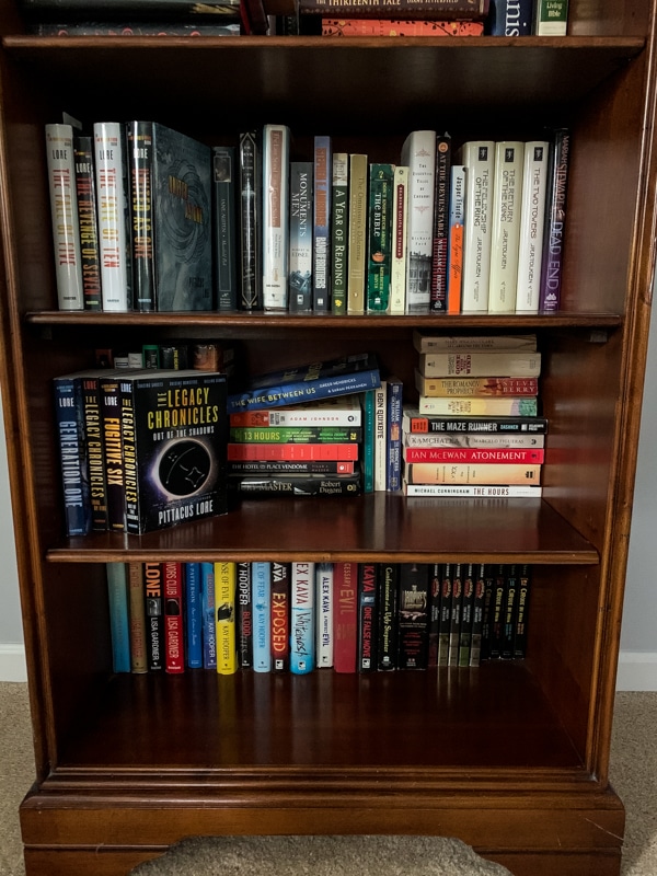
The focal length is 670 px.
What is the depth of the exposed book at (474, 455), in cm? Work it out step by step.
Endpoints: (404, 455), (545, 456)
Actual size ≈ 25.0 cm
Size in the image = √((545 − 404)² + (456 − 455)²) = 141 px
Distance from the camera = focal length × actual size / size in the image = 670 × 25.0 / 141 = 118.8 cm
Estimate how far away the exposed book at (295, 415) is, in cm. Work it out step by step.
Endpoints: (232, 414), (361, 414)
Actual size ≈ 23.0 cm
Size in the image = 361 − 232 = 129 px
Distance from the camera = focal length × actual size / size in the image = 670 × 23.0 / 129 = 119.5 cm
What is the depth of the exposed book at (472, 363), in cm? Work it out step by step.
Endpoints: (418, 365), (540, 364)
Actual size ≈ 21.4 cm
Size in the image = √((540 − 418)² + (365 − 364)²) = 122 px
Distance from the camera = focal length × actual size / size in the image = 670 × 21.4 / 122 = 117.5 cm
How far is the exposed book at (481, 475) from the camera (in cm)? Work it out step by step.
Endpoints: (404, 474), (540, 475)
Actual size ≈ 24.4 cm
Size in the image = √((540 − 404)² + (475 − 474)²) = 136 px
Distance from the camera = focal length × actual size / size in the image = 670 × 24.4 / 136 = 120.2 cm
